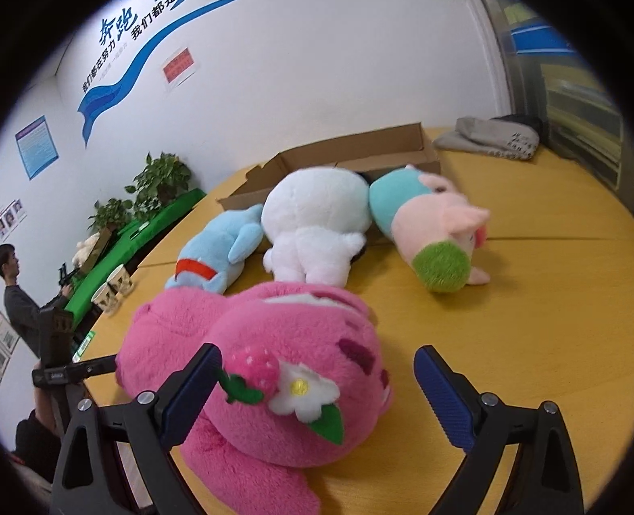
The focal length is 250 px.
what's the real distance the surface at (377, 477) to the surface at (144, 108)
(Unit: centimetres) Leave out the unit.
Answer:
185.5
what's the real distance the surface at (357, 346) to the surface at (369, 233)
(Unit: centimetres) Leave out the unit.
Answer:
23.2
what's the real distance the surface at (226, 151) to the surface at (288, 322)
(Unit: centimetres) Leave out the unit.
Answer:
130.1
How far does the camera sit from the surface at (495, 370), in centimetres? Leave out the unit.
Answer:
15.9
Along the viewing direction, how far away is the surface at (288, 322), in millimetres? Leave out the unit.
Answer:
141
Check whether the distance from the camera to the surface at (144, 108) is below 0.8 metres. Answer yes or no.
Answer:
no
